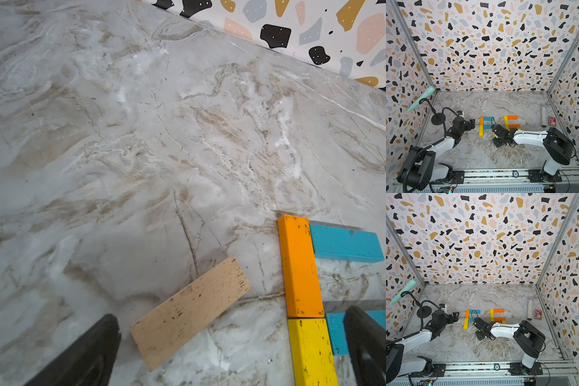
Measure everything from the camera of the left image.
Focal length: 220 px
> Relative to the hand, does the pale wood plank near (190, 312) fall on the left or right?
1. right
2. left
2
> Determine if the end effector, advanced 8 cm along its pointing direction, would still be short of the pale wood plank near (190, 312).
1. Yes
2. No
2
